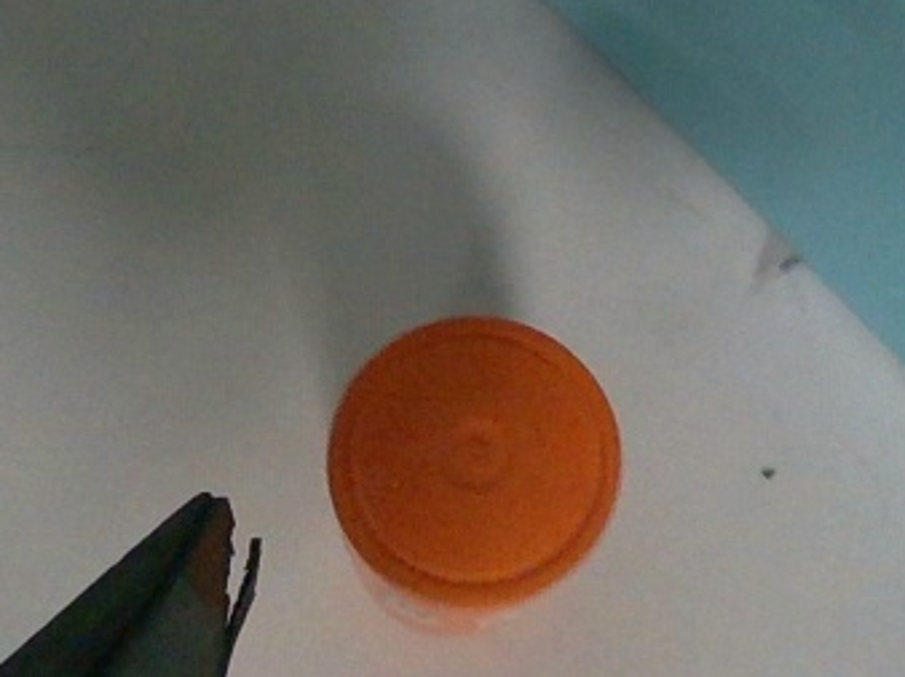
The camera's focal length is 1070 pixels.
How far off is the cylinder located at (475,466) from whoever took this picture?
163 millimeters
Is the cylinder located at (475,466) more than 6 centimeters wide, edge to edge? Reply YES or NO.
NO
